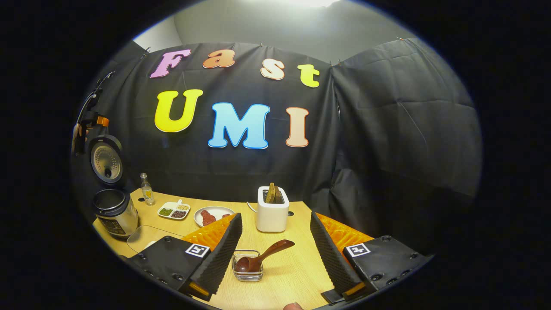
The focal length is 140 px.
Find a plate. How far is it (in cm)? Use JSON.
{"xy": [216, 213], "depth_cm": 57.4}
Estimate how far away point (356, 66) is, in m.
0.706
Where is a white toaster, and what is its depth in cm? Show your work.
Position in the image: (272, 211)
Edge pixels: (257, 208), (288, 211)
Size in pixels = √((288 − 257)² + (211 − 208)²) = 31 px
Actual size ≈ 11.2 cm
Depth = focal length × actual size ÷ size in pixels = 140 × 11.2 ÷ 31 = 50.6 cm
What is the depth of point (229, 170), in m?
0.788
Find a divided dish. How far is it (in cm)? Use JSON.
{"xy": [174, 210], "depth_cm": 49.1}
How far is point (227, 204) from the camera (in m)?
0.710
